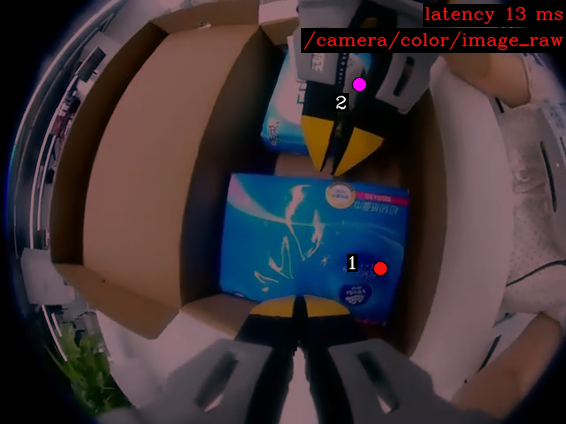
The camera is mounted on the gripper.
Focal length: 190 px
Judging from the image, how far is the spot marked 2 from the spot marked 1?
Somewhere around 5.8 inches.
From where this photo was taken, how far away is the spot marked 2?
The camera is 4.8 inches from the spot marked 2.
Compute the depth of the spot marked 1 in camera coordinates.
The spot marked 1 sits about 4.2 inches away.
